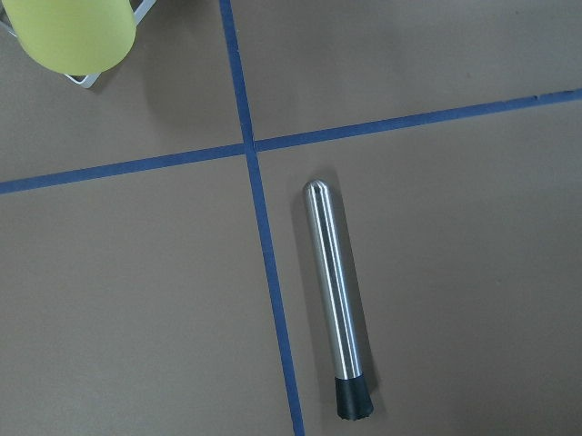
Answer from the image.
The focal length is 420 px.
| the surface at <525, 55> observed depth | 381 mm |
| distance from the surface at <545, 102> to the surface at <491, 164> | 76 mm |
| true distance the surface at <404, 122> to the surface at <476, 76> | 77 mm |
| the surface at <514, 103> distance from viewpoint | 383 mm |
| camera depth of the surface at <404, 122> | 378 mm |
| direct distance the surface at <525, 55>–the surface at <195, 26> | 295 mm |
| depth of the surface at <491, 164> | 384 mm |
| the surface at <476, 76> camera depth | 379 mm |
